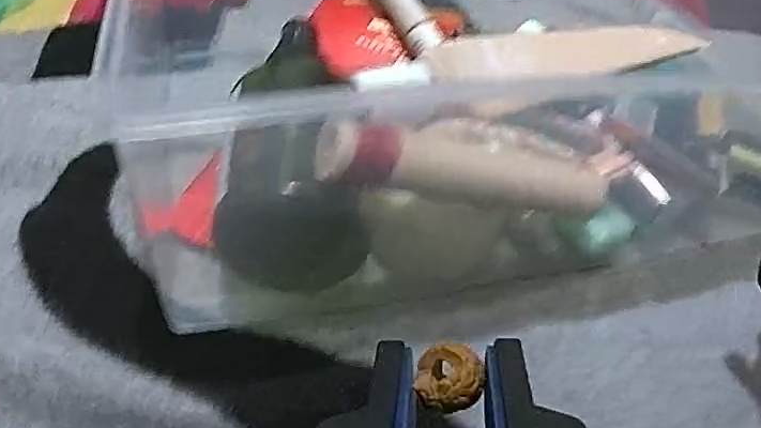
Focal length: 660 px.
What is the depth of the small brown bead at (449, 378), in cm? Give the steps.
Actual size ~ 1.3 cm
Opposite edges: (449, 345), (449, 413)
Size in the image = 413 - 345 = 68 px
Depth = focal length * actual size / size in the image = 660 * 1.3 / 68 = 12.6 cm
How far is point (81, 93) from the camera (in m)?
0.219
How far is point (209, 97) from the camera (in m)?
0.237
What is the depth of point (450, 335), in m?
0.175
